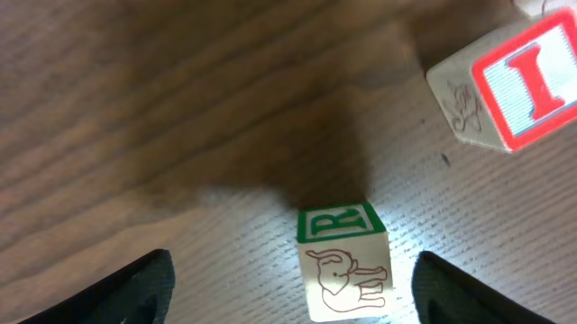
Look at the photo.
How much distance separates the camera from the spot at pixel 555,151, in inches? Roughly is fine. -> 5 inches
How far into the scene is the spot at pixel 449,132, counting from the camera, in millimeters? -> 115 millimeters
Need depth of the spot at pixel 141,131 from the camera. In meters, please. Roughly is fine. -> 0.12 meters
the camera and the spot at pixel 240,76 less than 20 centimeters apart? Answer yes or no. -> Yes
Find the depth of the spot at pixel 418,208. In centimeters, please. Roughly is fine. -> 12 centimeters
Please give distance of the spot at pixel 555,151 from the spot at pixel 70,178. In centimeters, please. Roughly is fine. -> 20 centimeters
